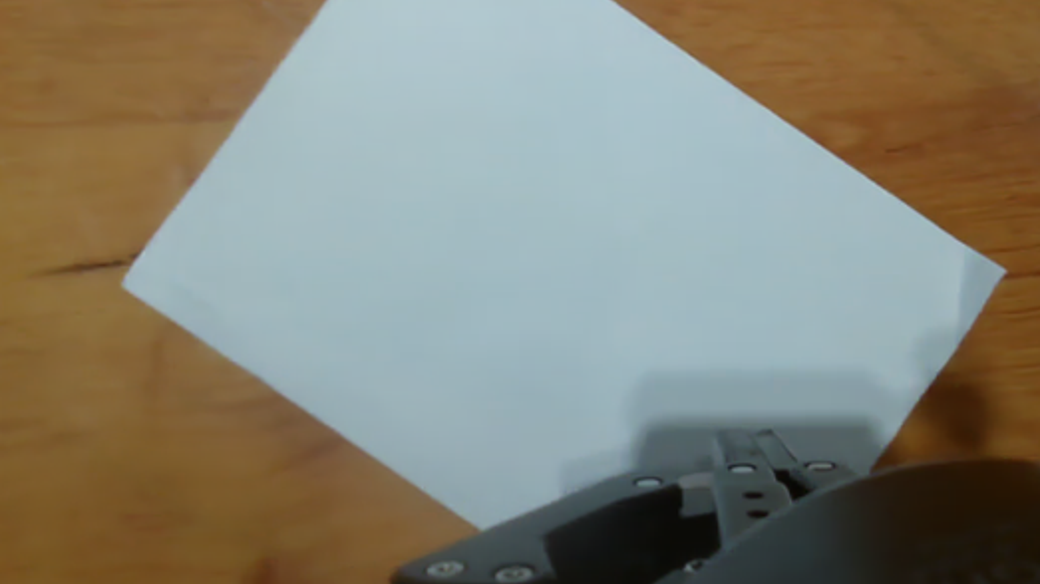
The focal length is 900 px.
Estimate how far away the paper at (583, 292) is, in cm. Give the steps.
True span ≈ 24.9 cm
Endpoints: (274, 76), (766, 420)
Span in the image = √((766 - 274)² + (420 - 76)²) = 600 px
Distance from the camera = focal length × true span / span in the image = 900 × 24.9 / 600 = 37.4 cm
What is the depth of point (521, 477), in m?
0.372
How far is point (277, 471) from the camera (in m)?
0.368
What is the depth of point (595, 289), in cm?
37.5
